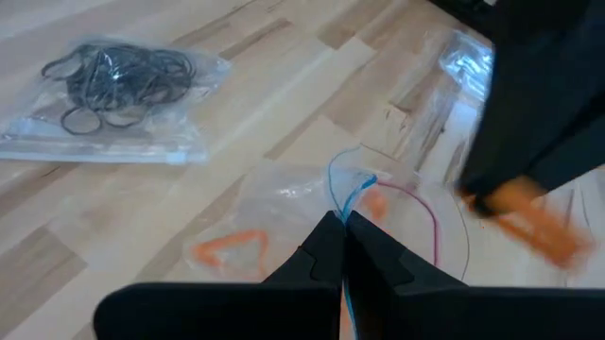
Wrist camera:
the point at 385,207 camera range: 0.295 m.
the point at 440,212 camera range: 0.311 m.
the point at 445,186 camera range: 0.330 m.
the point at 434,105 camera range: 0.396 m.
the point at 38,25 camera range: 0.294 m.
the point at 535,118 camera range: 0.072 m.
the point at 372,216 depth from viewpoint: 0.286 m.
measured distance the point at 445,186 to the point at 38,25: 0.442 m.
